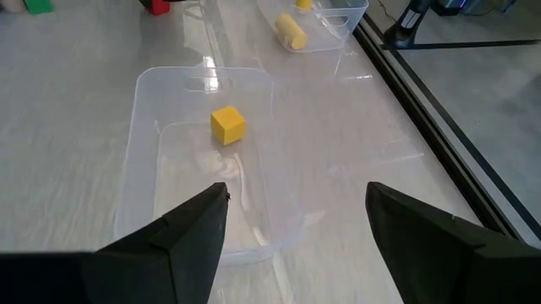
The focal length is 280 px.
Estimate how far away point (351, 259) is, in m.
0.282
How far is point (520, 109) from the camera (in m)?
2.050
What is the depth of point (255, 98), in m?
0.354
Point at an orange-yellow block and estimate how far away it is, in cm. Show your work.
Position in the image: (228, 122)
Opposite edges: (221, 109), (234, 140)
Size in pixels = √((234 − 221)² + (140 − 109)²) = 34 px
Actual size ≈ 4.0 cm
Distance from the camera = focal length × actual size / size in pixels = 280 × 4.0 / 34 = 32.9 cm
